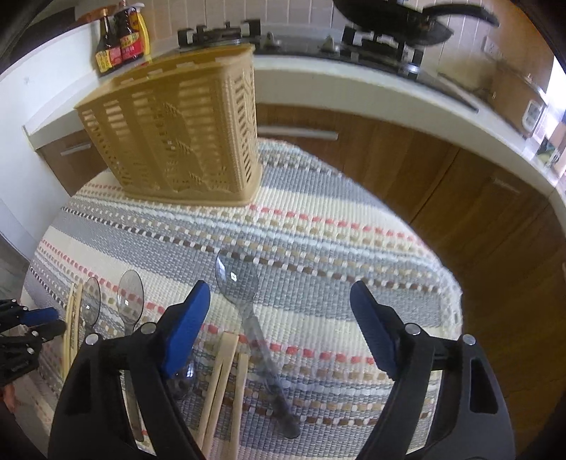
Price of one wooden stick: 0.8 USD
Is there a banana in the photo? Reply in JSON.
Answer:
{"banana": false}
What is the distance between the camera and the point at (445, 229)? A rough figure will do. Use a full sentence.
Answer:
The point at (445, 229) appears at a camera distance of 0.43 metres.
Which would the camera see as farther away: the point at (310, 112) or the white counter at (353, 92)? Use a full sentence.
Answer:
Comparing the point at (310, 112) with the white counter at (353, 92), the object at greater depth is the point at (310, 112).
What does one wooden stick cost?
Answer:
One wooden stick costs 0.8 USD.
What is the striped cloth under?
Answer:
The striped cloth is under the spoons and the tan container.
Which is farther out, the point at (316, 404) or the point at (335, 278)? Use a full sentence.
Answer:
From the camera's viewpoint, the farther of the point at (316, 404) and the point at (335, 278) is the point at (335, 278).
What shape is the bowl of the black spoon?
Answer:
Rounded oval
